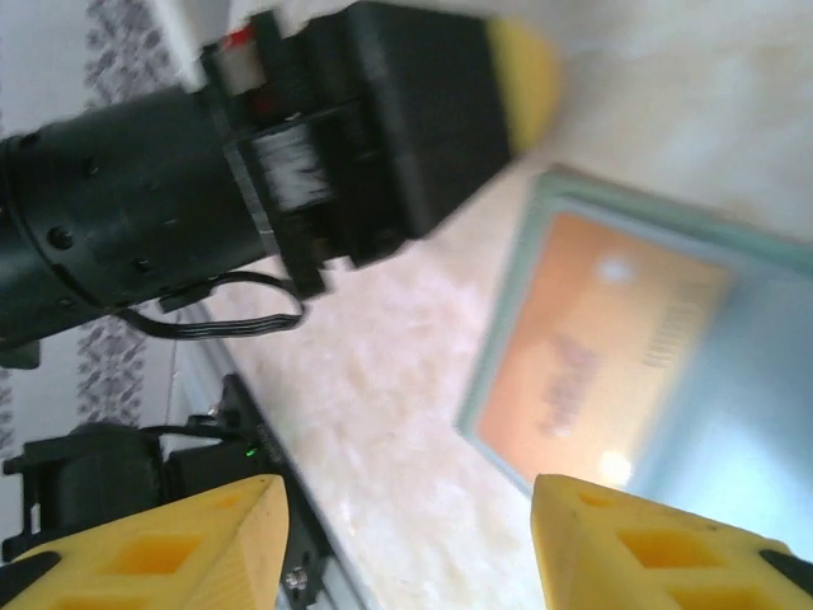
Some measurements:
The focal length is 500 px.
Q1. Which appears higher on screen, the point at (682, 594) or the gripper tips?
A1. The gripper tips.

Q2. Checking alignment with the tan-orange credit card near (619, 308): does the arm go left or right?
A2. Right.

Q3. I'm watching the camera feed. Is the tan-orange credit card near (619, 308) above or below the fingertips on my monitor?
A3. Above.

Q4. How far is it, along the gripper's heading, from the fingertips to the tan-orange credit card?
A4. ~7 cm.

